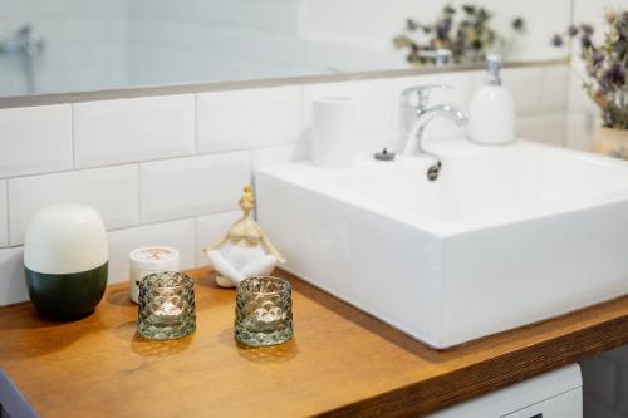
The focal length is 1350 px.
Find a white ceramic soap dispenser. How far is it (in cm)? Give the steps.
Location: (492, 109)
Endpoints: (491, 143), (492, 55)
Span in the image = sqrt((492 - 491)**2 + (143 - 55)**2) = 88 px
True span ~ 15.5 cm
Distance = focal length * true span / span in the image = 1350 * 15.5 / 88 = 237.8 cm
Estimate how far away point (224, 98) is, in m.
2.110
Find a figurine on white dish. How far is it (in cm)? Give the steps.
Location: (243, 249)
Endpoints: (232, 286), (251, 187)
Span in the image = sqrt((251 - 232)**2 + (286 - 187)**2) = 101 px
True span ~ 15.1 cm
Distance = focal length * true span / span in the image = 1350 * 15.1 / 101 = 201.8 cm
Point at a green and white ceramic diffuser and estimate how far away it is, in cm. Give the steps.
Location: (65, 260)
Endpoints: (63, 318), (67, 205)
Span in the image = sqrt((67 - 63)**2 + (318 - 205)**2) = 113 px
True span ~ 15.8 cm
Distance = focal length * true span / span in the image = 1350 * 15.8 / 113 = 188.8 cm
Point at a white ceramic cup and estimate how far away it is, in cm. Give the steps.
Location: (333, 132)
Endpoints: (333, 97), (333, 166)
Span in the image = 166 - 97 = 69 px
True span ~ 11.1 cm
Distance = focal length * true span / span in the image = 1350 * 11.1 / 69 = 217.2 cm
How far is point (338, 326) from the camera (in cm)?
190.4
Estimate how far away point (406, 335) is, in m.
1.877
